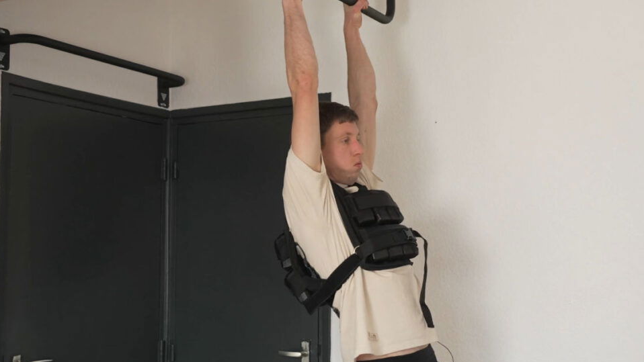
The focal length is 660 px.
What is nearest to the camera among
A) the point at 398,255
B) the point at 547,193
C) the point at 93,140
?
the point at 398,255

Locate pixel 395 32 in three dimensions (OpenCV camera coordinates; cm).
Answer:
(28, -56, 247)

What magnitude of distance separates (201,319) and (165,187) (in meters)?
0.63

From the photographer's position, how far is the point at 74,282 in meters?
2.57

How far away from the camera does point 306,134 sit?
5.76 ft

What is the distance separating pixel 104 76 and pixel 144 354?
47.7 inches

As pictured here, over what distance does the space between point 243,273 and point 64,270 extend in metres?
0.71

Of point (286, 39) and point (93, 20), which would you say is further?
point (93, 20)

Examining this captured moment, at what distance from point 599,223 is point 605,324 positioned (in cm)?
32

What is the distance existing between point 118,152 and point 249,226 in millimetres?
635

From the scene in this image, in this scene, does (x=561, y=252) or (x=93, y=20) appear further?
(x=93, y=20)

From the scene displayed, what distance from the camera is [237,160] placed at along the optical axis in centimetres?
286

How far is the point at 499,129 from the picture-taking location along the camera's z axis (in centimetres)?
226

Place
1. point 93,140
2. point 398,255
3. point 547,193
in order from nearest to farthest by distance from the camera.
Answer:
point 398,255 < point 547,193 < point 93,140

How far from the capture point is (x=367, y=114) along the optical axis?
2257 mm

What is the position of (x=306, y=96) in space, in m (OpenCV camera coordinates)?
(-0.04, -0.23, 1.78)

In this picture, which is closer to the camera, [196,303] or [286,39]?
[286,39]

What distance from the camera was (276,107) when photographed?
9.06ft

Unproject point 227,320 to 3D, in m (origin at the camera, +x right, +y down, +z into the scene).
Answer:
(-0.41, 0.60, 2.84)

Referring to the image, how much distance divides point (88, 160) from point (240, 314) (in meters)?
0.90

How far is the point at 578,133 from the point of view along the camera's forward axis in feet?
7.00

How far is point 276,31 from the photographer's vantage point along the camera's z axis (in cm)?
277

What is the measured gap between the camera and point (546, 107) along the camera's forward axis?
219 centimetres
